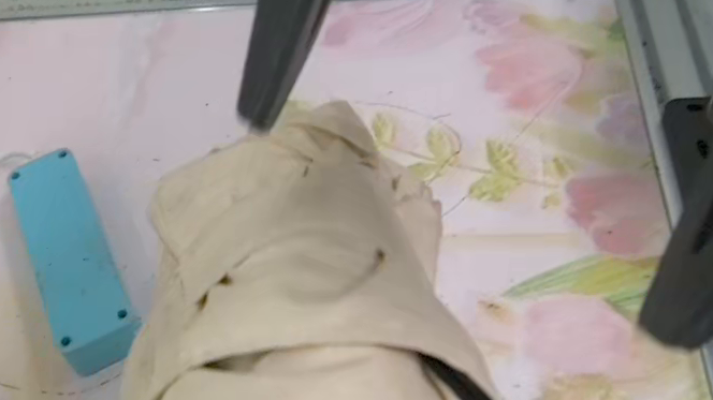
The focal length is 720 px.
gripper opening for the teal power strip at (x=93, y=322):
0.05 metres.
